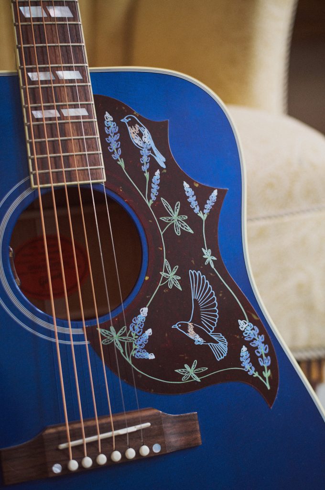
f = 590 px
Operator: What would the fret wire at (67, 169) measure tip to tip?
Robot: 5.2 centimetres
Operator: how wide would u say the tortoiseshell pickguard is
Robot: 10.9 centimetres
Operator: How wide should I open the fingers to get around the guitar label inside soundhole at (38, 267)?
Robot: 5.7 centimetres
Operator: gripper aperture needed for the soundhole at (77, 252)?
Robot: 10.9 centimetres
